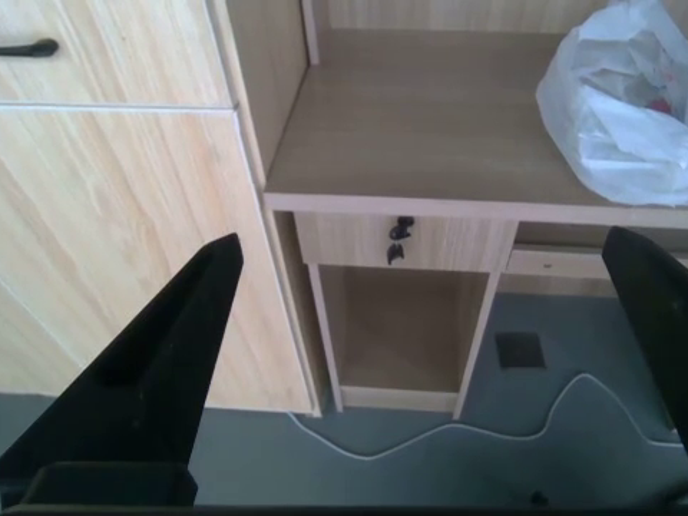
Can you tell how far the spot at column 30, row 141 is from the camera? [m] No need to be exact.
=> Close to 0.55 m.
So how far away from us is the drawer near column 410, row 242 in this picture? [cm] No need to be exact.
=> 63 cm from the camera.
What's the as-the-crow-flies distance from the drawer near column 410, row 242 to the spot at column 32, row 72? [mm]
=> My estimate is 453 mm.
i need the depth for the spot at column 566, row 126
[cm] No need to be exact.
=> Somewhere near 53 cm.
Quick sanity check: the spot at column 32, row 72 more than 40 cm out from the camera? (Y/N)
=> Y
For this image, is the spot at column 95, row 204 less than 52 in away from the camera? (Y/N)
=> Y
